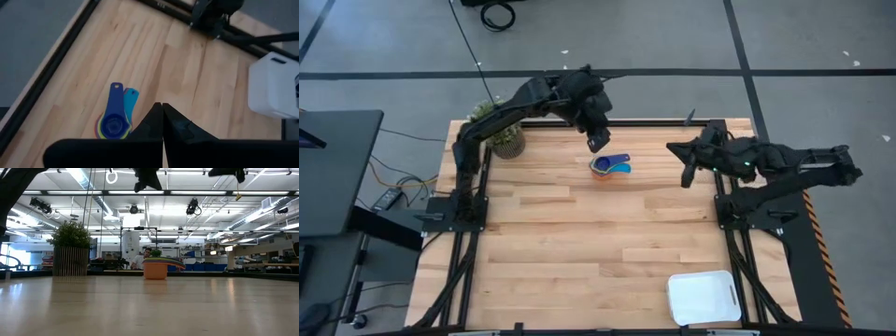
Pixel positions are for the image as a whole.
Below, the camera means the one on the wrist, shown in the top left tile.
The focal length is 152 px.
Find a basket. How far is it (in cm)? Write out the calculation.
Position in the image: (275, 86)
Edges: (273, 52), (273, 117)
Span in the image = 117 - 52 = 65 px
Actual span ≈ 21.2 cm
Depth = focal length * actual span / span in the image = 152 * 21.2 / 65 = 49.6 cm
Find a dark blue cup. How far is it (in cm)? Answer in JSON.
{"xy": [114, 122], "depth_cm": 33.0}
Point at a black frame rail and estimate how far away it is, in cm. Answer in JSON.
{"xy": [51, 70], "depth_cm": 37.8}
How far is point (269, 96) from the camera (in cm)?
43.6
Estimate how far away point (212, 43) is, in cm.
54.2
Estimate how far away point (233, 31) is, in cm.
55.7
